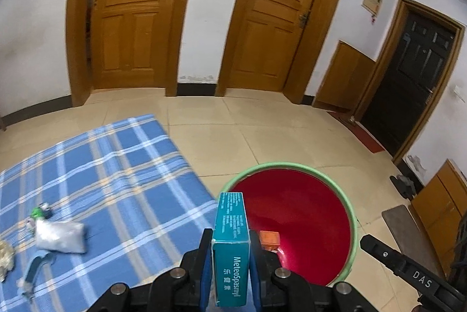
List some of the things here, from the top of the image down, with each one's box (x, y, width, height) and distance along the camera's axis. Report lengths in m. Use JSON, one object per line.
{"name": "wooden cabinet", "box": [313, 41, 62, 72], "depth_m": 1.777}
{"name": "red basin", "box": [225, 163, 132, 122], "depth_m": 0.397}
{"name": "orange box", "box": [259, 231, 21, 21], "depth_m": 0.478}

